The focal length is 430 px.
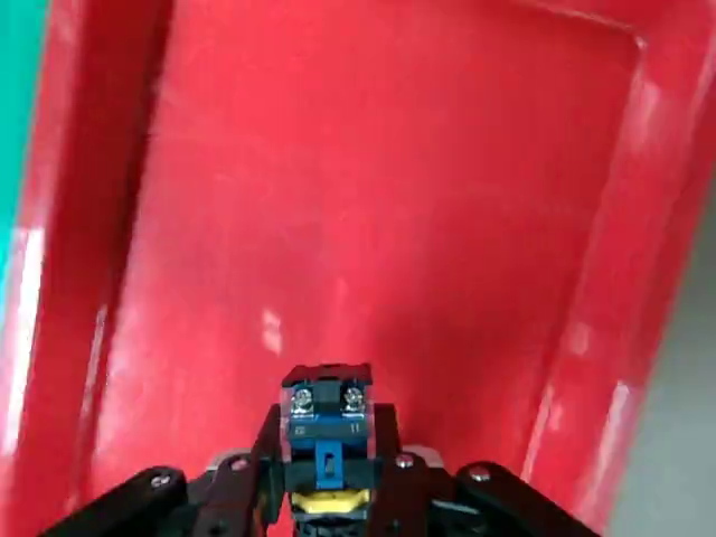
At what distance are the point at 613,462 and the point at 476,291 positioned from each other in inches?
3.53

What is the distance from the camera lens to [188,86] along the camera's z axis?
192 millimetres

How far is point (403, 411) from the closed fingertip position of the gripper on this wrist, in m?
0.059

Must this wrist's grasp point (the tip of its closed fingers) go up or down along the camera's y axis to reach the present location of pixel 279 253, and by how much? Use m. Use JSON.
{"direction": "up", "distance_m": 0.062}

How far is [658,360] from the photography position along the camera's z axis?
8.19 inches

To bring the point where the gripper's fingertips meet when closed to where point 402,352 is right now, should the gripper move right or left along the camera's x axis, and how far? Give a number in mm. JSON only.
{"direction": "right", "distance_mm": 29}

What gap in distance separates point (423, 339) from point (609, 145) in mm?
121

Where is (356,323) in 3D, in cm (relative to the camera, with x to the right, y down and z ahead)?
(-0.1, 2.5, 20.2)

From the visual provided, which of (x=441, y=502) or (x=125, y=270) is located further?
(x=125, y=270)

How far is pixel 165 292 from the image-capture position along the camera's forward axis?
201mm

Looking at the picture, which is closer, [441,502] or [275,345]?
[441,502]

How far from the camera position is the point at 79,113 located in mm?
169

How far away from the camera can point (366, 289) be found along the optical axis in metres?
0.200

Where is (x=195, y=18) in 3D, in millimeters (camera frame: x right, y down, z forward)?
(-72, -111, 189)

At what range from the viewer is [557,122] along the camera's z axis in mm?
193

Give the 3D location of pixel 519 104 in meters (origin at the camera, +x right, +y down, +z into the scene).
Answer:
(0.072, -0.074, 0.193)

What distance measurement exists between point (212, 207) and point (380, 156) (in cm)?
8.0

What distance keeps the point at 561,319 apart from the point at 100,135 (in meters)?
0.218

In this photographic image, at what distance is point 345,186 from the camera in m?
0.196

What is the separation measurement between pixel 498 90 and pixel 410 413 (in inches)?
6.06

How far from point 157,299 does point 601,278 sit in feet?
0.661

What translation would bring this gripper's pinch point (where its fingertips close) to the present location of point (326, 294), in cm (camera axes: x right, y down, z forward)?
(-0.7, -4.3, 4.5)

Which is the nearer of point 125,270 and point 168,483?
point 168,483

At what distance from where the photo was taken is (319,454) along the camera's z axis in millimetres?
127

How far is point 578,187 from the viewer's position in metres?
0.196
